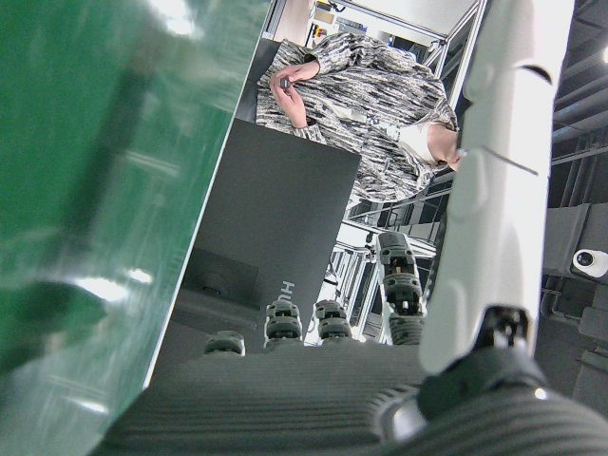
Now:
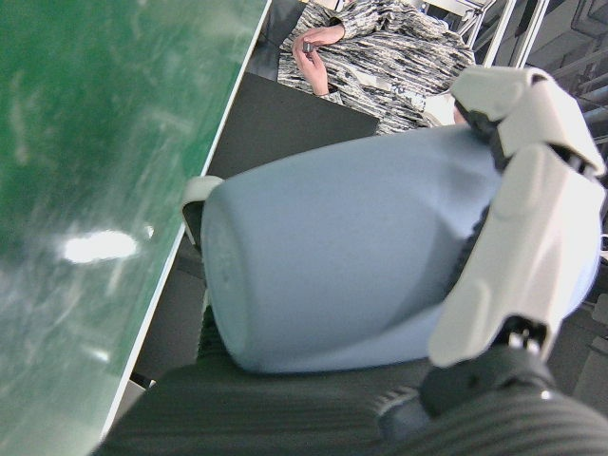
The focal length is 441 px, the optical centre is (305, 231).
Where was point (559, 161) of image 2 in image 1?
moved
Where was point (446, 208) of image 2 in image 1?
out of view
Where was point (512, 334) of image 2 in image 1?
on the gripper
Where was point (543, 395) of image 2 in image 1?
on the gripper
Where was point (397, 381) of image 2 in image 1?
on the gripper
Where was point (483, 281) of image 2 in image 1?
on the gripper
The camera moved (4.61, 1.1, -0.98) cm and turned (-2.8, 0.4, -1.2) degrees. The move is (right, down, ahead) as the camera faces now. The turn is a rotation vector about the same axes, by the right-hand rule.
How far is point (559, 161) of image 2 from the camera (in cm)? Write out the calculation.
In image 1: it moved, so can't triangulate
Depth by eye ≈ 8.2 cm
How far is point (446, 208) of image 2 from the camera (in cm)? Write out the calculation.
In image 1: out of view, so can't triangulate
Depth by eye ≈ 9.6 cm
